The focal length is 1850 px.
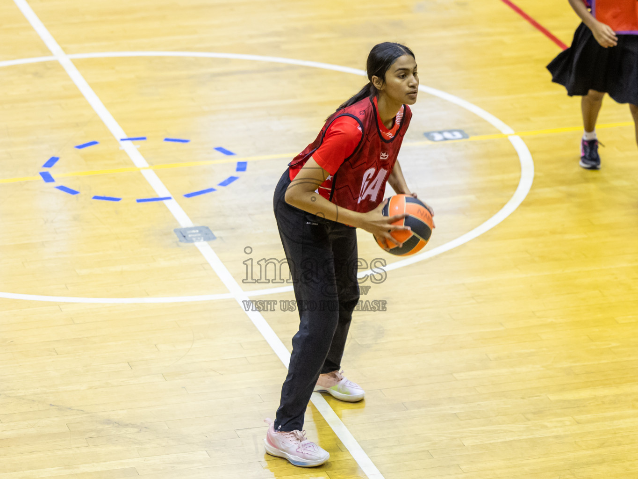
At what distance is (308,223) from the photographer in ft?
24.0

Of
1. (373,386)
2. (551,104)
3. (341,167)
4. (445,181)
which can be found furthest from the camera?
(551,104)

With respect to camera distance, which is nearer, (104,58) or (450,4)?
(104,58)

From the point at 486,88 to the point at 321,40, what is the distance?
2.48 metres

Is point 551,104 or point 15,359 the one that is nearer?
point 15,359

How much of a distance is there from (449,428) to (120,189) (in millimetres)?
4707

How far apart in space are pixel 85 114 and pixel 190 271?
161 inches

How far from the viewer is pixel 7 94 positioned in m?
15.1

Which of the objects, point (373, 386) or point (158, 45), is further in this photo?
point (158, 45)

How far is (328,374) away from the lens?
857cm

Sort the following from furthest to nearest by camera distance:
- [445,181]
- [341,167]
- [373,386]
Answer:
[445,181], [373,386], [341,167]

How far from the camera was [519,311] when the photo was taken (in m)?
9.92

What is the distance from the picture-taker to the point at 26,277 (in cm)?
1042

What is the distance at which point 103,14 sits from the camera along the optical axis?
18745 millimetres

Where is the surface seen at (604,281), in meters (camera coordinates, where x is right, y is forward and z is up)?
(1.62, 10.49, -0.24)

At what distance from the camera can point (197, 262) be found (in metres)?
10.8

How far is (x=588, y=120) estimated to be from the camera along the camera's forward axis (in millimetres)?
12934

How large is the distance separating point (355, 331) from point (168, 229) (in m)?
2.19

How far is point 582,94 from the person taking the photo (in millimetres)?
12575

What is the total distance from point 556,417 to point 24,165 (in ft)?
18.7

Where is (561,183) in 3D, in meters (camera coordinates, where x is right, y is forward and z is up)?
(1.66, 12.68, 0.38)

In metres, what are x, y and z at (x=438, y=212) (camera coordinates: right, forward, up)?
(0.77, 11.99, 0.17)

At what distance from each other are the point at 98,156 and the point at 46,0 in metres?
6.68
